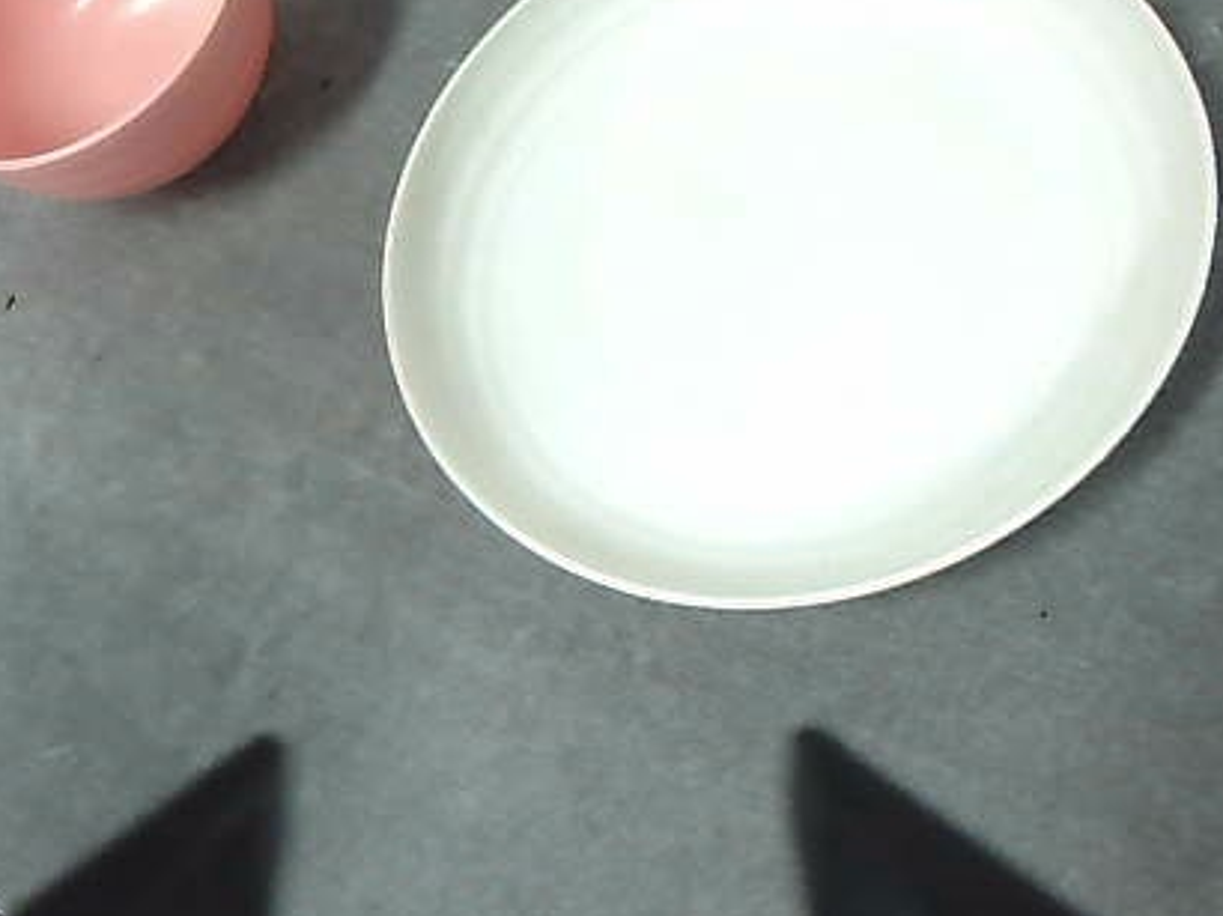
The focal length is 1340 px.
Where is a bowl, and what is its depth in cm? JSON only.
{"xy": [82, 10], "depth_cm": 44.7}
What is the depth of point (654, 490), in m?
0.334
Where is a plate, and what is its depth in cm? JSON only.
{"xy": [800, 234], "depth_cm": 34.9}
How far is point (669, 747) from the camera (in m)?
0.318
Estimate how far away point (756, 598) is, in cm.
30.3
